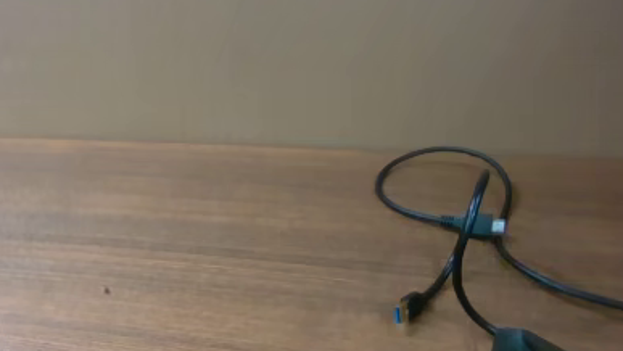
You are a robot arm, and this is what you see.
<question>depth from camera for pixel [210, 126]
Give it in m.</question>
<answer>0.642</answer>
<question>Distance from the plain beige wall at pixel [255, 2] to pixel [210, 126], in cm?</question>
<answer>16.3</answer>
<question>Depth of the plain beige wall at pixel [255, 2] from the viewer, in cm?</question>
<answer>56.7</answer>
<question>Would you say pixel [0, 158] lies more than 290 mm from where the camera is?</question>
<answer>Yes.</answer>
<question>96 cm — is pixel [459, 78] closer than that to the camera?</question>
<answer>Yes.</answer>
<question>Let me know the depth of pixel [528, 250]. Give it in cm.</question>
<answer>45.4</answer>
